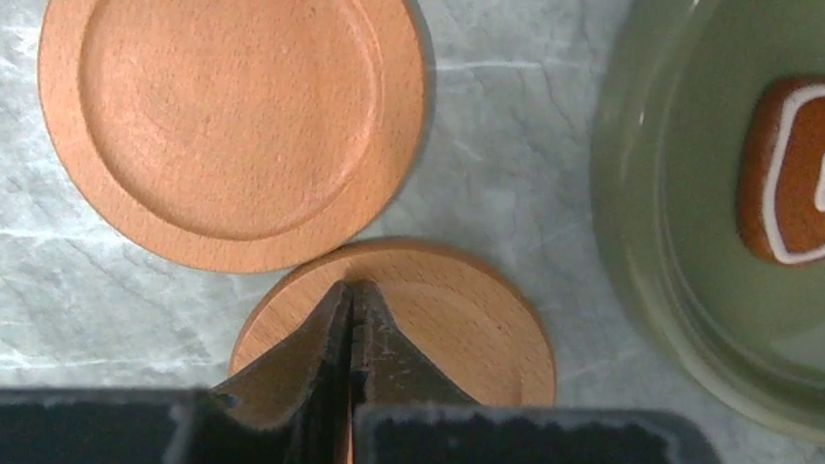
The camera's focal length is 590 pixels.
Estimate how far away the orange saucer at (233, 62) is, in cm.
13.7
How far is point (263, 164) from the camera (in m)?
0.143
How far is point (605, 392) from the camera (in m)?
0.171
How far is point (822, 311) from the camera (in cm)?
15.9
